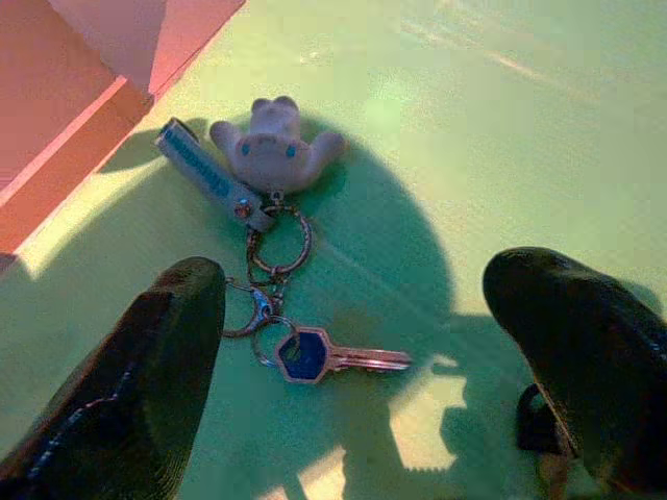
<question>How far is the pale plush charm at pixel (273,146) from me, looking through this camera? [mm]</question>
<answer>approx. 152 millimetres</answer>
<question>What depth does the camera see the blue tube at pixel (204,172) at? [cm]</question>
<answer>approx. 16.3 centimetres</answer>
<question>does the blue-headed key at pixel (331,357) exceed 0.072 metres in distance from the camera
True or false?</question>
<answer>true</answer>
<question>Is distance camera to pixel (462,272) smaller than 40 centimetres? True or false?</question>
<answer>true</answer>
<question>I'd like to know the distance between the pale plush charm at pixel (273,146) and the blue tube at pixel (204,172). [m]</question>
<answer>approx. 0.031 metres</answer>
